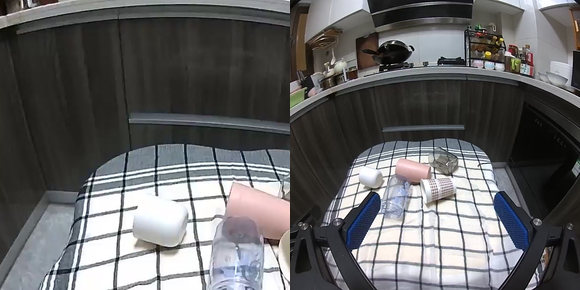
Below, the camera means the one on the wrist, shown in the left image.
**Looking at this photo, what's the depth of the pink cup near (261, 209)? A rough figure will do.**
395 millimeters

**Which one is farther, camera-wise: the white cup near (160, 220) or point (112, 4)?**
Point (112, 4)

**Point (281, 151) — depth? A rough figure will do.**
644 millimeters

